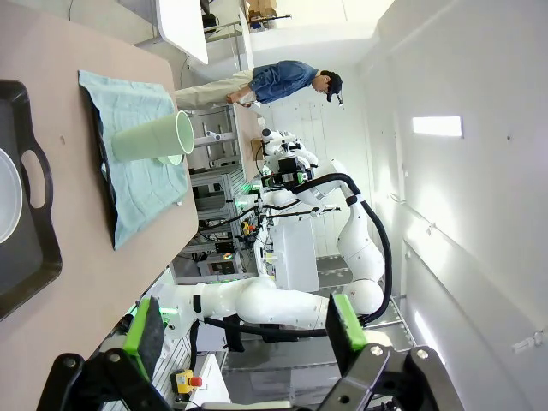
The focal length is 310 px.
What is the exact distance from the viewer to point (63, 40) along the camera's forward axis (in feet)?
1.372

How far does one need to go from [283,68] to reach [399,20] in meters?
1.981

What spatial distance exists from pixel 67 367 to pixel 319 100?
203.36 inches

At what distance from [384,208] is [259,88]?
327.1 cm

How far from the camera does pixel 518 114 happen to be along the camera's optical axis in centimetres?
156.6

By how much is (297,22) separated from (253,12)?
64.0 centimetres

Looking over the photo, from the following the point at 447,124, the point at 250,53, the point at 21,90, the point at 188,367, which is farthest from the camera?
the point at 250,53

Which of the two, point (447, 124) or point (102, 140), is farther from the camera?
point (447, 124)

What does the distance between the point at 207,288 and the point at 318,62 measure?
4247 mm

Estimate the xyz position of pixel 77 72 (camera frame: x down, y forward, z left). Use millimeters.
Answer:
(-265, 471, 361)

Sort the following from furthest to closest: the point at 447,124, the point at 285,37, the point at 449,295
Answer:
the point at 285,37, the point at 449,295, the point at 447,124

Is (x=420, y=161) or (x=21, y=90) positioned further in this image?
(x=420, y=161)

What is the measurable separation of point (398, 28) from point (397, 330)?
4232 mm

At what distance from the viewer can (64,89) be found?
17.24 inches

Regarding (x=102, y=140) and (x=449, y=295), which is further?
(x=449, y=295)

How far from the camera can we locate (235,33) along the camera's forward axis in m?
3.352

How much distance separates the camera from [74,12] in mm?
1439

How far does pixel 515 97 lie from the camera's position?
61.41 inches

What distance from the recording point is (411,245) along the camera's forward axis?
3959mm

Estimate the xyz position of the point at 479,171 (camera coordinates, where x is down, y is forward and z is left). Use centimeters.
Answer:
(-34.6, 222.6, -181.7)

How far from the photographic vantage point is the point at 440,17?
221.4 cm

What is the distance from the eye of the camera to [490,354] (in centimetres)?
204.6

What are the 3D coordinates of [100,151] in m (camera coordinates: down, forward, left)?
(-0.118, 0.544, 0.328)
